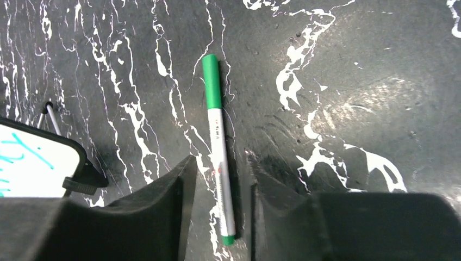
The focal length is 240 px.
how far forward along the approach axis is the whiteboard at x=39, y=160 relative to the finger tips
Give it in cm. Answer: 4.2
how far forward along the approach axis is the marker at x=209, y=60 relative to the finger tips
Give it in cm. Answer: 7.5
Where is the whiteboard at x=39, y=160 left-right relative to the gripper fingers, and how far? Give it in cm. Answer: left: 17.3
